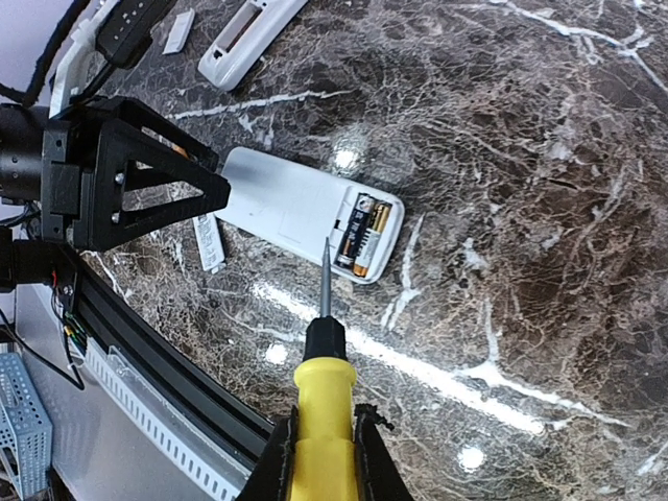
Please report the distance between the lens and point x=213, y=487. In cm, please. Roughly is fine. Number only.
27
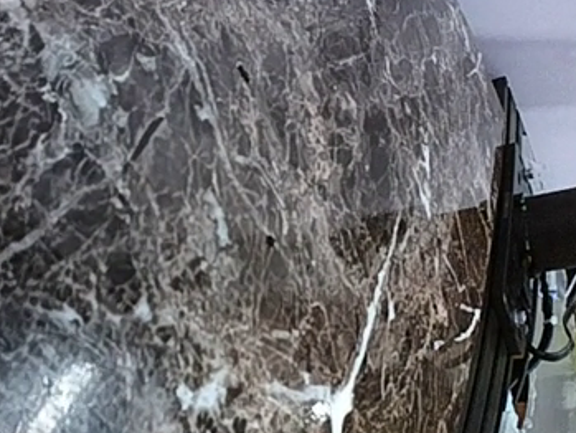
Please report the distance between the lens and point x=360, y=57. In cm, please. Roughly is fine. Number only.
26
